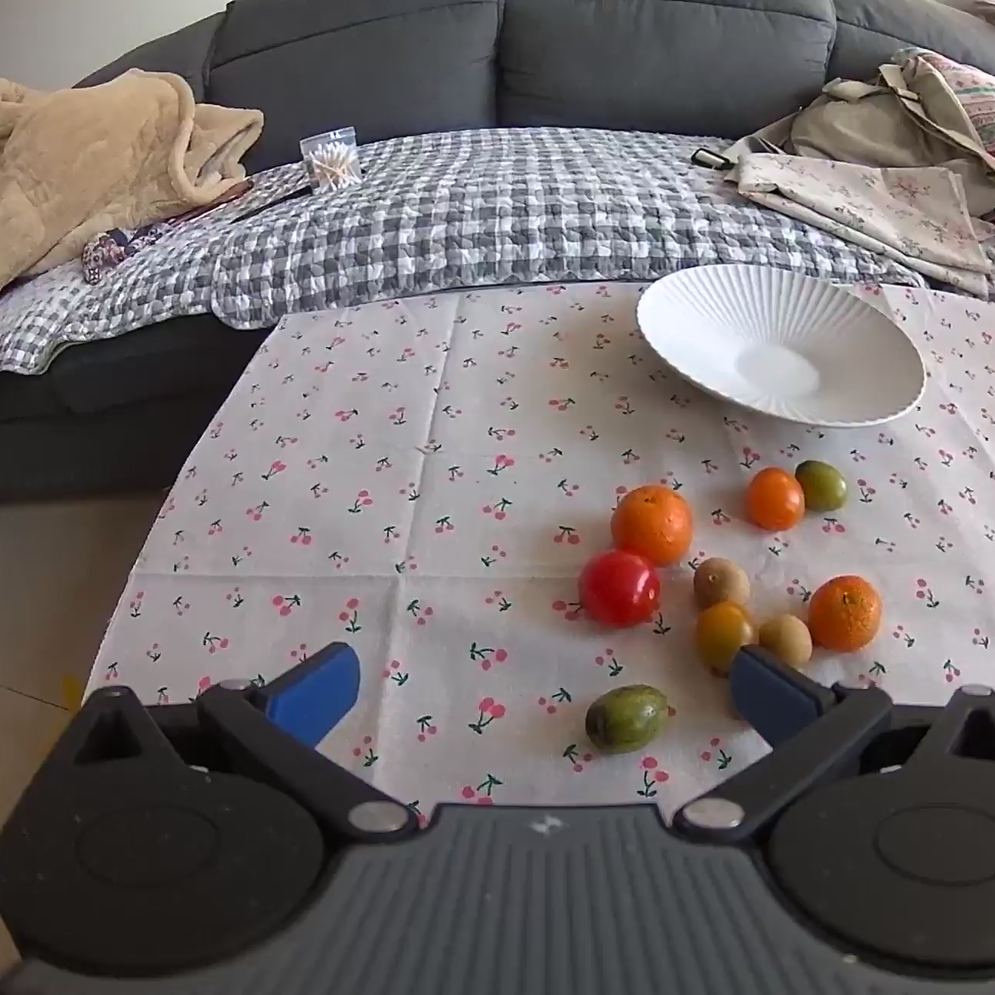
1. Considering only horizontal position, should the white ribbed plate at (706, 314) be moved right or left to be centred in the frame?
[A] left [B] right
A
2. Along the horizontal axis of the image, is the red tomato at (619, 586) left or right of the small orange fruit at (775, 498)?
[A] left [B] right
A
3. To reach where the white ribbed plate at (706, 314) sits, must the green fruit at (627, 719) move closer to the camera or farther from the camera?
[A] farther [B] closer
A
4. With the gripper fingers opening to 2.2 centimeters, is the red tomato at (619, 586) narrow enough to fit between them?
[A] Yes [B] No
B
